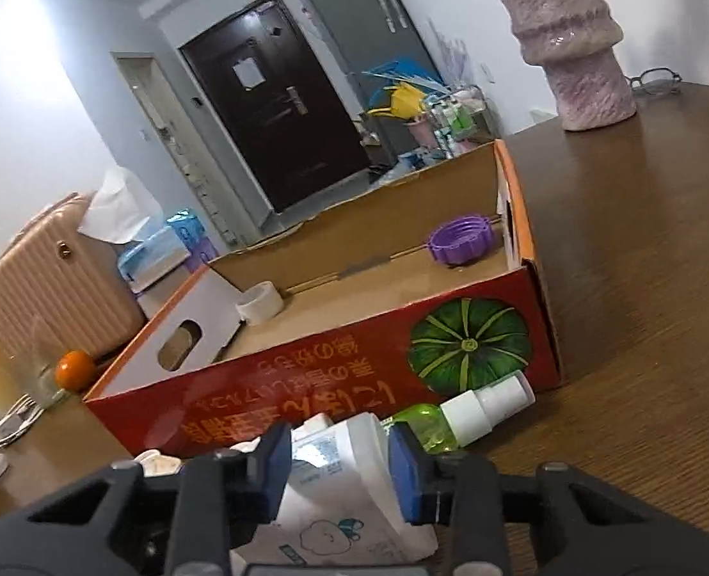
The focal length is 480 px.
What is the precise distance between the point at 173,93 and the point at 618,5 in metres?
4.11

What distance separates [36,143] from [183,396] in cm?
314.8

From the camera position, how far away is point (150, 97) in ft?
12.05

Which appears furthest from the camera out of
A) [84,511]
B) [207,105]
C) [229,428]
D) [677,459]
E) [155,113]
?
[207,105]

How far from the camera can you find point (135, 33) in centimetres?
357.5

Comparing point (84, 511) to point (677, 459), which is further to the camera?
point (677, 459)

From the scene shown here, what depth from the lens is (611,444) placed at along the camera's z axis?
0.17 meters

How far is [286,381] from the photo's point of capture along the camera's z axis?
0.24 meters

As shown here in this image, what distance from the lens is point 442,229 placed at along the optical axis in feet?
1.28

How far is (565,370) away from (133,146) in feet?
10.69

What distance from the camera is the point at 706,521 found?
118 mm

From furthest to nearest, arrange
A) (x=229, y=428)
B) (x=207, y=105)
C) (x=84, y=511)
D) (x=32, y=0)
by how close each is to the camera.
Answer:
(x=207, y=105), (x=32, y=0), (x=229, y=428), (x=84, y=511)

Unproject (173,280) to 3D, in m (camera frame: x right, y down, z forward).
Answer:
(-0.246, -0.012, 0.619)

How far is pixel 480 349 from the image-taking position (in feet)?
0.68

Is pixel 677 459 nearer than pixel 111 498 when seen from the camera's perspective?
No

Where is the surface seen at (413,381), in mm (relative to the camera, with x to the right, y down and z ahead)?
(28, 45, 225)

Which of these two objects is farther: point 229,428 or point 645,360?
point 229,428

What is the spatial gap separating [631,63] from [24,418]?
1.19 meters

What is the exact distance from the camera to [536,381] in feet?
0.70

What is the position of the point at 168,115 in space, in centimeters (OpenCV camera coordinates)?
(-163.6, -156.5, 383.1)

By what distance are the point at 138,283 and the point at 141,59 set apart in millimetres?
3897

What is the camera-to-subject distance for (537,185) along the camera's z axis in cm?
44.2

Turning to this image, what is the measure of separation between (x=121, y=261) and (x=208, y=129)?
419.8 cm
